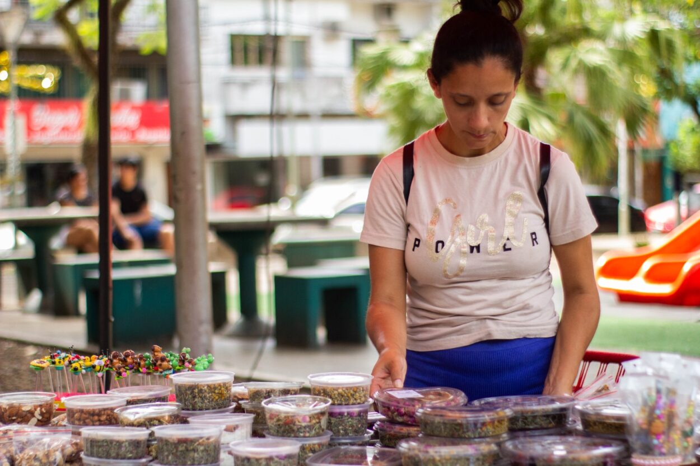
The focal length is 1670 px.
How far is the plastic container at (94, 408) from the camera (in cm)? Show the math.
Edge pixels: (63, 402), (126, 400)
True size ≈ 11.5 cm
Apparent size = √((126 - 63)² + (402 - 400)²) = 63 px
Depth = focal length · true size / apparent size = 1670 · 11.5 / 63 = 304.8 cm
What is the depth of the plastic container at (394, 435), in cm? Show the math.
Edge pixels: (374, 425), (420, 433)
True size ≈ 8.2 cm
Apparent size = √((420 - 374)² + (433 - 425)²) = 47 px
Depth = focal length · true size / apparent size = 1670 · 8.2 / 47 = 291.4 cm
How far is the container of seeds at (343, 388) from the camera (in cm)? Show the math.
Edge pixels: (308, 380), (371, 380)
True size ≈ 11.5 cm
Apparent size = 371 - 308 = 63 px
Depth = focal length · true size / apparent size = 1670 · 11.5 / 63 = 304.8 cm
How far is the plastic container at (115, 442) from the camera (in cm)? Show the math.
Edge pixels: (82, 442), (147, 443)
True size ≈ 11.0 cm
Apparent size = √((147 - 82)² + (443 - 442)²) = 65 px
Depth = focal length · true size / apparent size = 1670 · 11.0 / 65 = 282.6 cm
